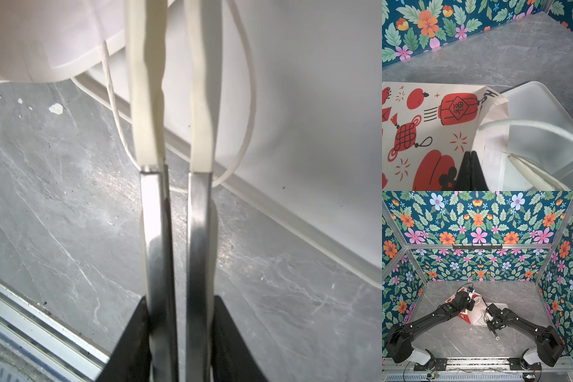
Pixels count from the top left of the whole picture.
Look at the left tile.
Where's the white tray @ (356, 132) relative to the claw, left or right?
right
Point the gripper at the white tray @ (356, 132): going by the camera picture, up or down?
up
Is the gripper going to be short of the white tray @ (356, 132) even after moving 10 centimetres in the direction it points?
no
